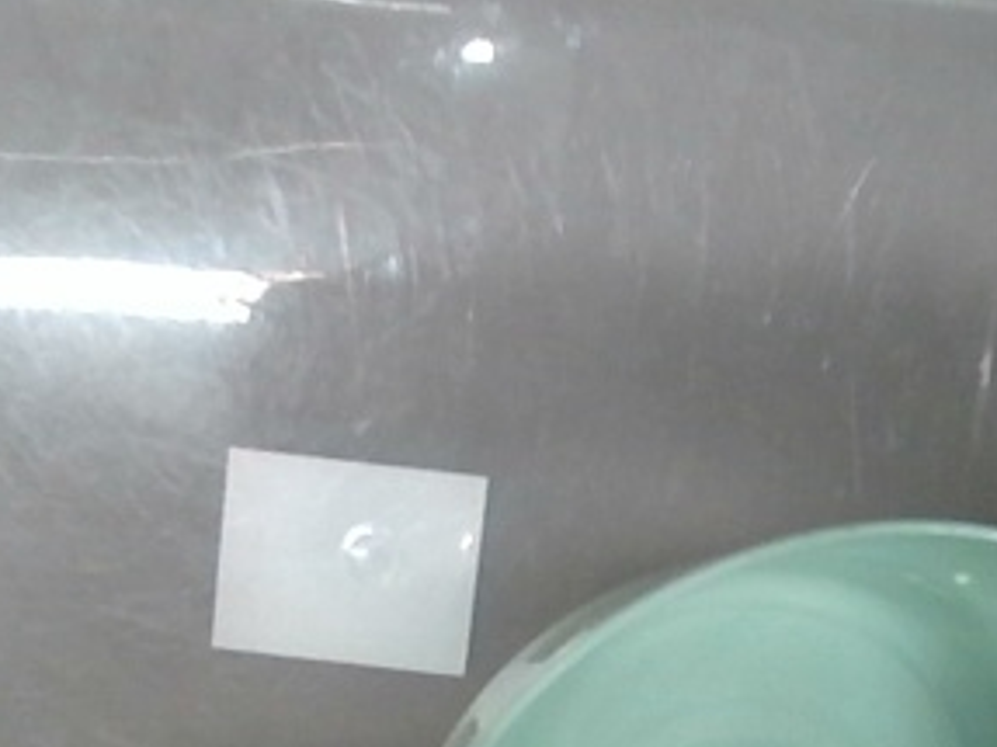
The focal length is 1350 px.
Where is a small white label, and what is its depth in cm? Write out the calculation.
Location: (352, 557)
Edges: (221, 548), (473, 576)
Size in the image = sqrt((473 - 221)^2 + (576 - 548)^2) = 254 px
Physical size: about 4.4 cm
Depth = focal length * physical size / size in the image = 1350 * 4.4 / 254 = 23.4 cm
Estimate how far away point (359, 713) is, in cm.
23.9
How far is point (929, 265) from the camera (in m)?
0.23
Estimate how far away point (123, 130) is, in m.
0.22
